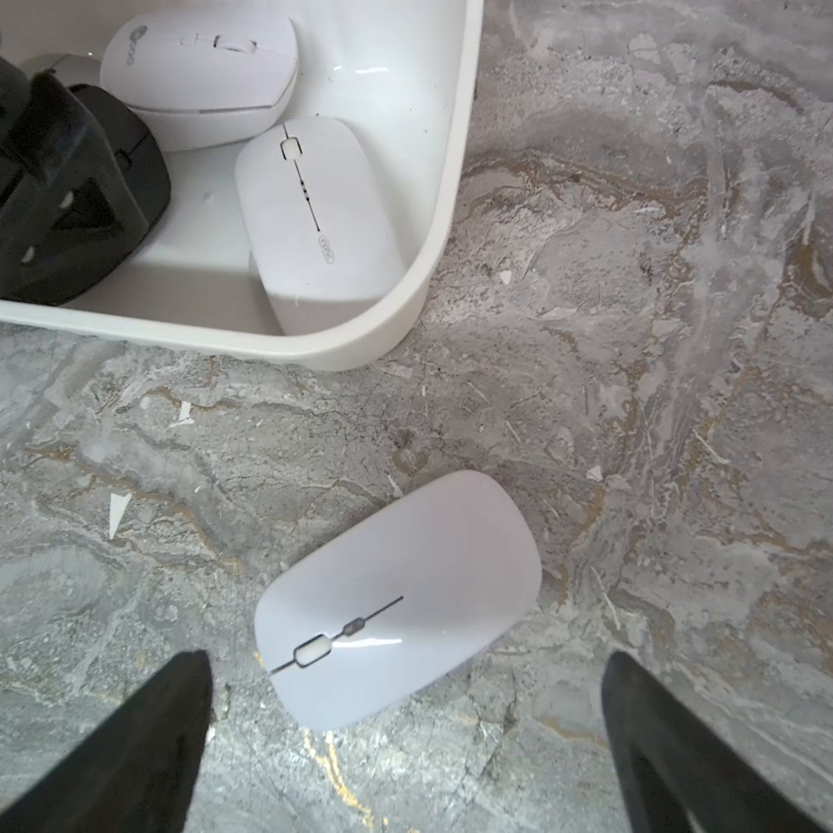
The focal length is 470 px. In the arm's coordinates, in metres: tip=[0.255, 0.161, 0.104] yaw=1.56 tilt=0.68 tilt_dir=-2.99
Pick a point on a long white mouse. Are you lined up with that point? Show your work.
Long white mouse: at (328, 258)
Spot straight below the gripper: (434, 608)
Offset right in the picture: about -0.040 m
Offset up in the picture: about 0.123 m
Picture right, in the arm's axes = (cos(yaw), sin(yaw)) = (cos(1.56), sin(1.56)) = (0.011, 1.000)
Picture up, in the arm's axes = (-sin(yaw), cos(yaw)) = (-1.000, 0.011)
Move = offset right * picture right + offset up * picture up = -0.040 * (0.011, 1.000) + 0.123 * (-1.000, 0.011) = (-0.123, -0.039) m
New position = tip + move = (0.255, 0.161) + (-0.123, -0.039) = (0.132, 0.122) m
Distance to move = sqrt((-0.123)^2 + (-0.039)^2) = 0.129 m
Lined up (within 0.02 m)? 0.129 >= 0.02, so no
